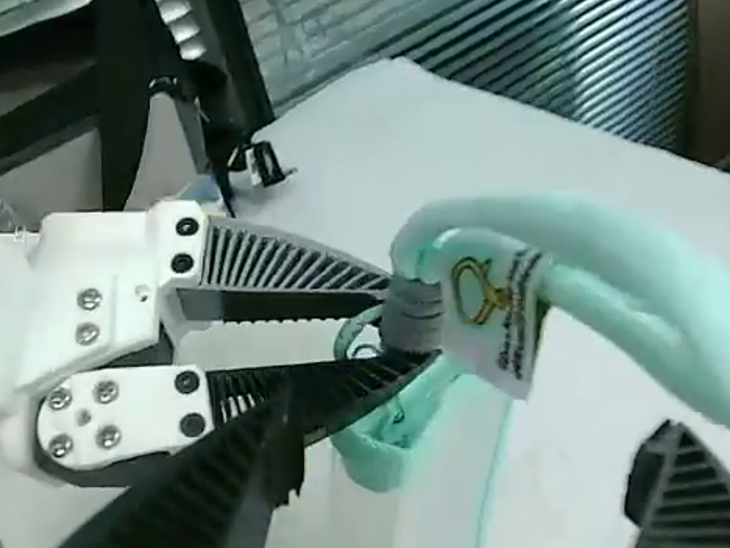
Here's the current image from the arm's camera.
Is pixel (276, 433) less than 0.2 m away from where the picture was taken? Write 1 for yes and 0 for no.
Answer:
1
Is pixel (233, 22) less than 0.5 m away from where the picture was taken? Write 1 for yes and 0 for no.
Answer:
0
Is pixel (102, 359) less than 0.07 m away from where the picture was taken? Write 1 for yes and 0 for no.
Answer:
0
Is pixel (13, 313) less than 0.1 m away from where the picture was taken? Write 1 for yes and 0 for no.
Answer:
0
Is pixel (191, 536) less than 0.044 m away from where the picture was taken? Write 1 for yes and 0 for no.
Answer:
0
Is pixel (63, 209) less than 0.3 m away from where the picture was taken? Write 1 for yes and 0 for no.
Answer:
0
